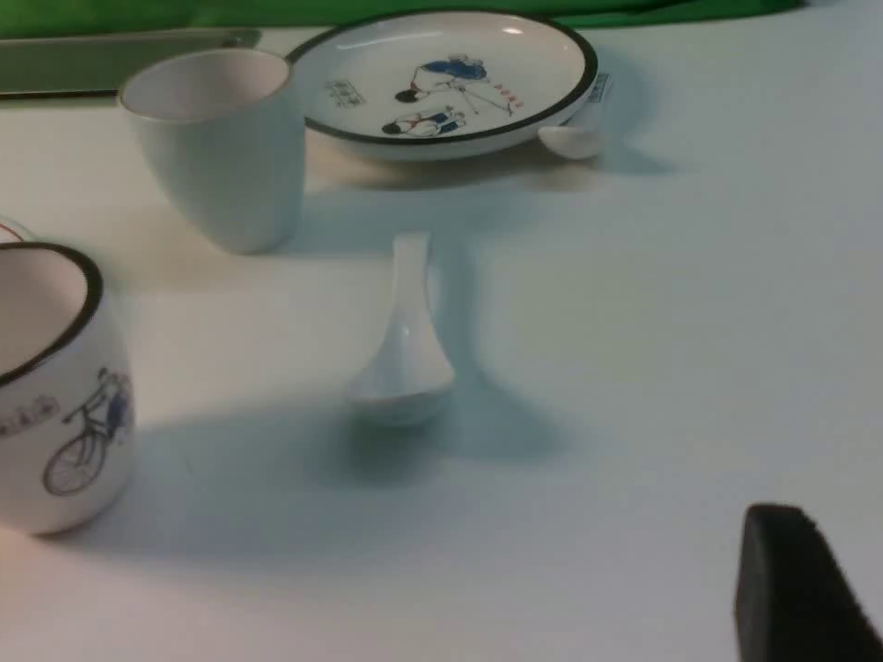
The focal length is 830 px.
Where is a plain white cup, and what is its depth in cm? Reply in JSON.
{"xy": [217, 147], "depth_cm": 34.5}
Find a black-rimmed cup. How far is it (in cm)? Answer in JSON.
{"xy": [24, 386], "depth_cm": 22.0}
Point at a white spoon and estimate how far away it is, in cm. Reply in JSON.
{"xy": [406, 340], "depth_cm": 34.3}
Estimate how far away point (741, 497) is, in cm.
28.0
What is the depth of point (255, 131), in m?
0.35
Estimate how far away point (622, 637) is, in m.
0.24
